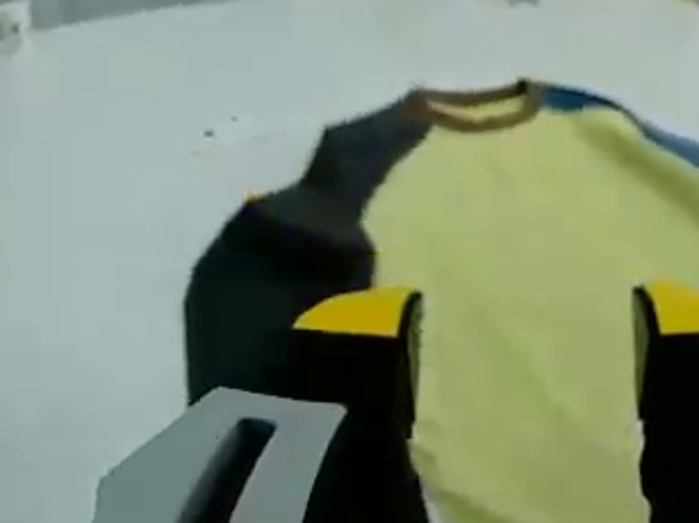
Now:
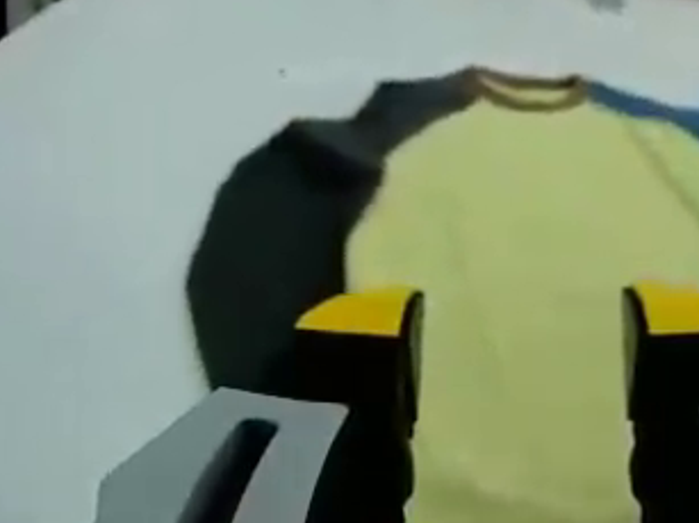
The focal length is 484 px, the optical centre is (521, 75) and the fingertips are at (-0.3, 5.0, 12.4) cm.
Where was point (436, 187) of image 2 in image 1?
[415, 235]
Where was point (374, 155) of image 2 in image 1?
[349, 222]
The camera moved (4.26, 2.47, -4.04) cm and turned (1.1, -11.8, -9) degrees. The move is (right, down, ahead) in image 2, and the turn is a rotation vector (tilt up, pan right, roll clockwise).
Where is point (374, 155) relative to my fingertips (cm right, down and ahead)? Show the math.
Match in image 1: (349, 222)
Lens distortion: too large to triangulate
Depth by eye ≈ 33.6 cm
Right of the camera ≈ -10.6 cm
Down from the camera ≈ 5.8 cm
From the fingertips = (right, down, depth) − fingertips = (-10.6, 5.8, 33.6) − (-0.3, 5.0, 12.4) = (-10.3, 0.8, 21.2) cm
Would closing now pinch that exact spot? no
